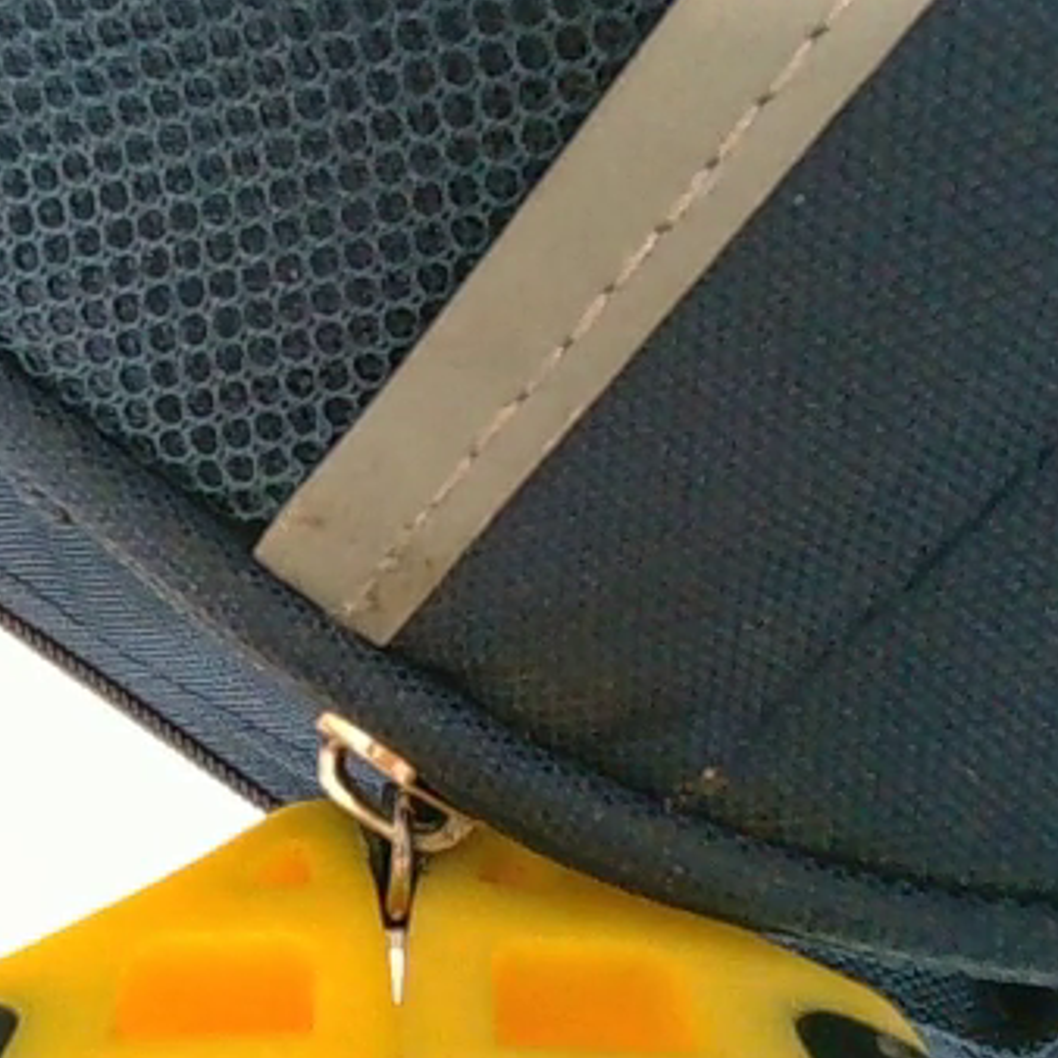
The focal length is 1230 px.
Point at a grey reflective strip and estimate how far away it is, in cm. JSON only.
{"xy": [705, 151], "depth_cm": 7.0}
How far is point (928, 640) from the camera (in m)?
0.08
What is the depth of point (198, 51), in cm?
7.4
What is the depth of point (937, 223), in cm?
6.9
